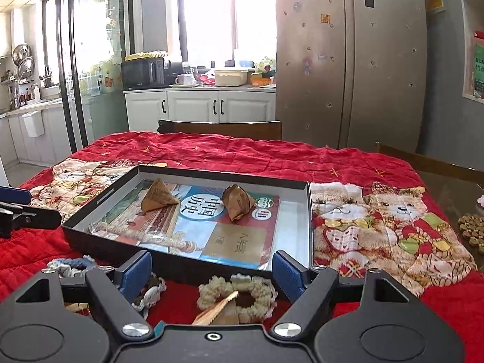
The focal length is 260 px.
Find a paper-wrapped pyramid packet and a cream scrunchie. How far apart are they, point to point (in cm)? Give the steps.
Paper-wrapped pyramid packet: pixel (157, 197), depth ≈ 39.8 cm
Cream scrunchie: pixel (261, 290), depth ≈ 22.8 cm
Difference across the image ≈ 15.6 cm
Depth difference = 39.8 − 22.8 = 17.0 cm
Distance = √(difference across the image² + depth difference²) = √(15.6² + 17.0²) = 23.1 cm
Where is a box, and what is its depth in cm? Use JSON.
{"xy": [194, 243], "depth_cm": 33.4}
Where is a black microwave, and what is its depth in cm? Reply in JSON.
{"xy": [140, 74], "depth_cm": 203.2}
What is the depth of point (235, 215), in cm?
36.7
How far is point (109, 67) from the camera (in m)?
2.054
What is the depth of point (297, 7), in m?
1.095
